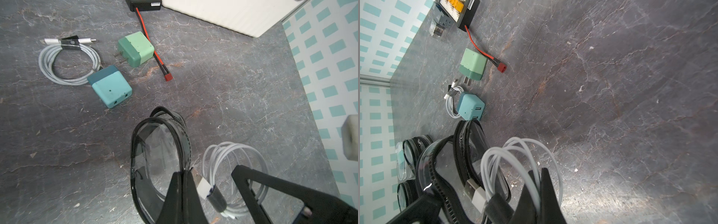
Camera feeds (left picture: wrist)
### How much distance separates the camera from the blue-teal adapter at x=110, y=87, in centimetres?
17.4 centimetres.

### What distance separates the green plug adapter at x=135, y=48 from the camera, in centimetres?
20.3 centimetres.

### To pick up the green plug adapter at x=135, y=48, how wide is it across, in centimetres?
4.9 centimetres.

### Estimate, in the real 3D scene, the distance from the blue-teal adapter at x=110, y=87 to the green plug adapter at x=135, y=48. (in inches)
2.9 inches.

